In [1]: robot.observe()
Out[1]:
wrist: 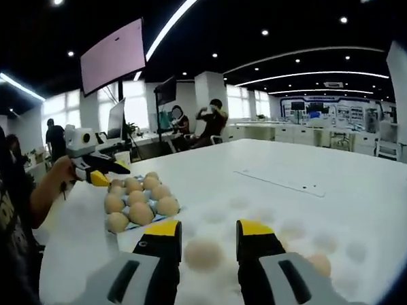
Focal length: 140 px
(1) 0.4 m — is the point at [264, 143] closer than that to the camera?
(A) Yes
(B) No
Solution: B
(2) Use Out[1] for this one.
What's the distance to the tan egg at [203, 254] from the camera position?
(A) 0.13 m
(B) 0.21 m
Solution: A
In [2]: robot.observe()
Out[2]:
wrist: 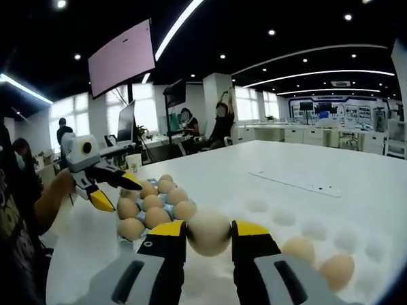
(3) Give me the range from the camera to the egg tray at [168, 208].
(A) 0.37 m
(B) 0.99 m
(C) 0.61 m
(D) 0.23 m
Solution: D
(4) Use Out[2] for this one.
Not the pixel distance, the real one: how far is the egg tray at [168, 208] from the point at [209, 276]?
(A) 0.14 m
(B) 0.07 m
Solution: A
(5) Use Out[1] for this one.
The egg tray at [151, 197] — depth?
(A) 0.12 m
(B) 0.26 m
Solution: B
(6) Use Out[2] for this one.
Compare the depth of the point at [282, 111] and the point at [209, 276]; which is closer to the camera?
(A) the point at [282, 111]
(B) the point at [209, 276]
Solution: B
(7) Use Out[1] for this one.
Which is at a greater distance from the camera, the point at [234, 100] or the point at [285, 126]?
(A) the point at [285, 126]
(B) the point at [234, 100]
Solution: B
